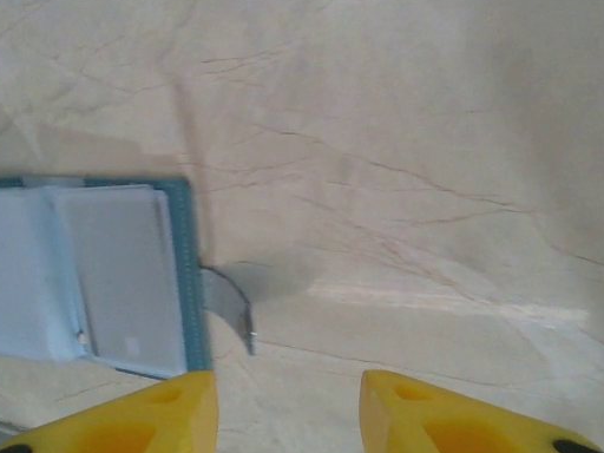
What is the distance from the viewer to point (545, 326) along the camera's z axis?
6.61 inches

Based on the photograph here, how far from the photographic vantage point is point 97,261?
0.220 meters

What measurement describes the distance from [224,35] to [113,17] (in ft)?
0.176

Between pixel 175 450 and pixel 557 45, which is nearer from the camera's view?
pixel 175 450

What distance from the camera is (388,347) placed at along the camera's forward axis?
19.1cm

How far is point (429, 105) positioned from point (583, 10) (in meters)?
0.050

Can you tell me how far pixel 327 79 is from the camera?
0.169 metres

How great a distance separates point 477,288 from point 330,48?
102mm

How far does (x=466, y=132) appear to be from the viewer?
158 mm

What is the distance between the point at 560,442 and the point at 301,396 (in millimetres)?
161

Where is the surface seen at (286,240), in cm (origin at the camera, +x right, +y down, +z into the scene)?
(-0.7, 0.6, 19.3)

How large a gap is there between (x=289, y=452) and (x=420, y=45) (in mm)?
189

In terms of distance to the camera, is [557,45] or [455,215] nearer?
[557,45]

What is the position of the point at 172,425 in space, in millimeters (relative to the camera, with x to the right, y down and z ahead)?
(-19, 29, 68)

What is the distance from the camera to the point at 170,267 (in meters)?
0.209

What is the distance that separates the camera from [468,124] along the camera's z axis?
0.517 feet

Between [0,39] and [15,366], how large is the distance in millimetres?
194

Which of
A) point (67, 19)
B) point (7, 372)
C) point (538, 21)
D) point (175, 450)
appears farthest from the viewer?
point (7, 372)

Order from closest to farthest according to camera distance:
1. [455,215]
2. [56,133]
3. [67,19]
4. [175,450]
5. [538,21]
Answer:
[175,450]
[538,21]
[455,215]
[67,19]
[56,133]

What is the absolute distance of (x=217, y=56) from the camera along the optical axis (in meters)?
0.180

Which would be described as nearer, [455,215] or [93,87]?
[455,215]

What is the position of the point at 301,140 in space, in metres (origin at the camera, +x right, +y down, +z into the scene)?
(0.000, -0.033, 0.178)

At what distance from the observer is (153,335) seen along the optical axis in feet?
0.728
